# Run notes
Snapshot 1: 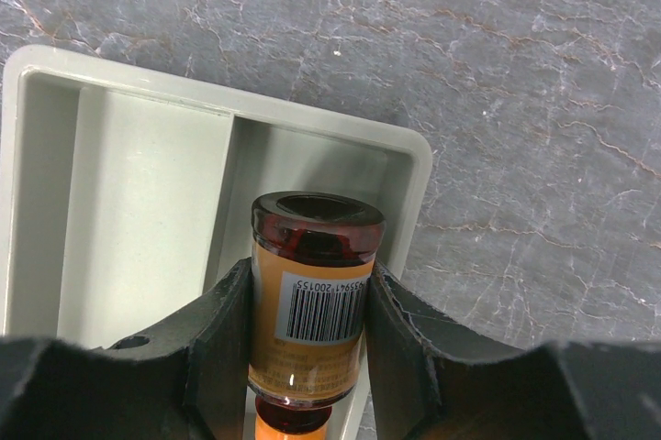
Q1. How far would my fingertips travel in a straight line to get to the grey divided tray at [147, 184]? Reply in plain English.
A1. The grey divided tray at [147, 184] is 3.1 inches away.

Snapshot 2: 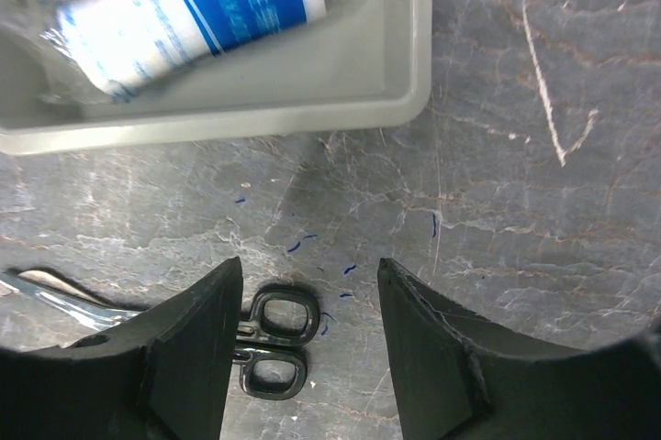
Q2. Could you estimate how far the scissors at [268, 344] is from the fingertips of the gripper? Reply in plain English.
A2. I'd put it at 2.6 inches.

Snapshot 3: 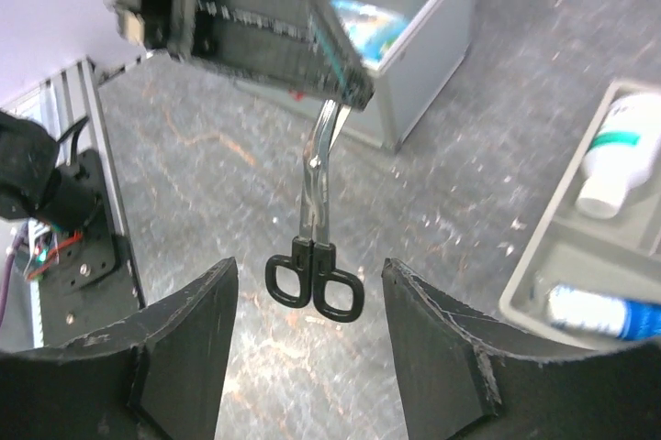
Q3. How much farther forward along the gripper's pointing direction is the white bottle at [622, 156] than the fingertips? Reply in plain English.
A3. About 5.8 inches, forward only.

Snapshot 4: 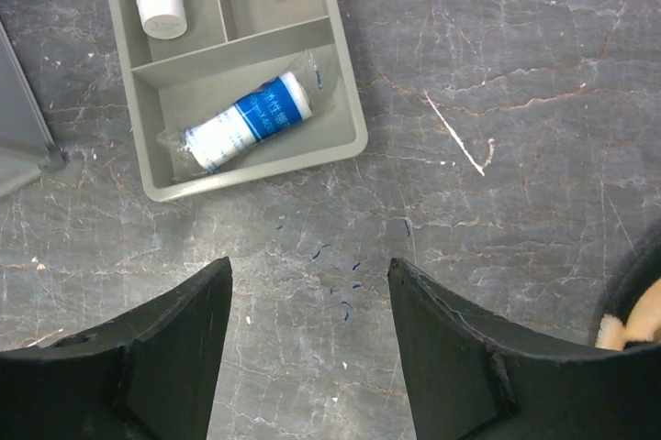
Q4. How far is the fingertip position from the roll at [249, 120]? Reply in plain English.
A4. 5.1 inches, roughly.

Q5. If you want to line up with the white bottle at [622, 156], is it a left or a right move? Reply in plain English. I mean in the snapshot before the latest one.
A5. I'd say right.

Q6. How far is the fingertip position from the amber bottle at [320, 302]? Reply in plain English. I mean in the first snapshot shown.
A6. Estimated at 1.4 inches.

